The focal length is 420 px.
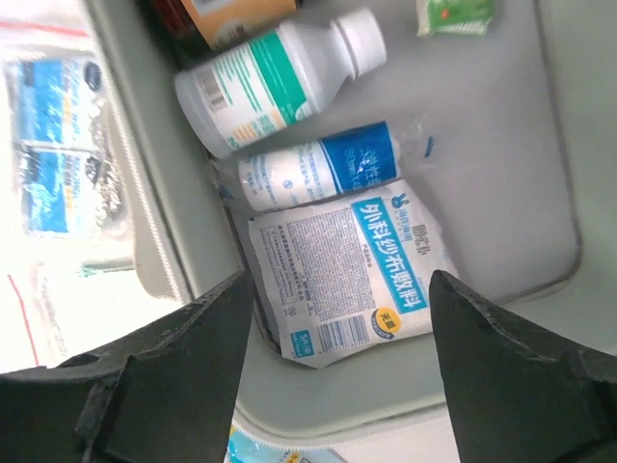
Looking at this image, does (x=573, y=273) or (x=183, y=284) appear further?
(x=573, y=273)

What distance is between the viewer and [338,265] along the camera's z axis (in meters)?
0.237

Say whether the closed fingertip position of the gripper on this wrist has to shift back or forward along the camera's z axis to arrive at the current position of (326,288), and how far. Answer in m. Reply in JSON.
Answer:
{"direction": "forward", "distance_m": 0.090}

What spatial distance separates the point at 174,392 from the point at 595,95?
0.228 meters

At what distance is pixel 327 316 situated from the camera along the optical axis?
23.9cm

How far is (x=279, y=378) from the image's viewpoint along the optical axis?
9.11 inches

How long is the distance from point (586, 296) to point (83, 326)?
30.5 centimetres

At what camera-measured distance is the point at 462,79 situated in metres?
0.228

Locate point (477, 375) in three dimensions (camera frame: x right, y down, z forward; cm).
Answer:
(4.0, 3.4, 9.4)

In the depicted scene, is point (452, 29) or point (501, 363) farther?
point (452, 29)

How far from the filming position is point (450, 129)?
233mm

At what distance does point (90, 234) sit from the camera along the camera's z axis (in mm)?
260

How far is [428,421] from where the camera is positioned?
0.615ft

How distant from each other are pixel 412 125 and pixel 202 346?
0.181 metres

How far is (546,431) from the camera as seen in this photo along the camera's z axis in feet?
0.202

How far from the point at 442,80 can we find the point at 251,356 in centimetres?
18.5

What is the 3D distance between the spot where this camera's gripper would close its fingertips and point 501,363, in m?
0.076

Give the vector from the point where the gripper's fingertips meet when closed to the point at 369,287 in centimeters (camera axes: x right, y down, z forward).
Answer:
(2.4, 1.5, 8.7)

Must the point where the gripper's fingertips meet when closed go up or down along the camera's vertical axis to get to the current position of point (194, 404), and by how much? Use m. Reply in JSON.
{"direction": "down", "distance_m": 0.020}

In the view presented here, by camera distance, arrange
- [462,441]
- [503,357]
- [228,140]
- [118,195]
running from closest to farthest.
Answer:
[503,357], [462,441], [228,140], [118,195]

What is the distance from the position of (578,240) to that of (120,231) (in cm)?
28.1

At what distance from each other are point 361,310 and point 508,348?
0.161 m

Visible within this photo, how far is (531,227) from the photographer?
24.3 cm

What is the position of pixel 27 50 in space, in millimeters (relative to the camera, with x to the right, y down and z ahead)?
(-154, -100, 241)

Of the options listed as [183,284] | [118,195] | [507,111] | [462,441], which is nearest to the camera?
[462,441]

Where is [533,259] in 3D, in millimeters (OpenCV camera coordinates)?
(141, 18, 246)

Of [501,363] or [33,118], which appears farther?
[33,118]
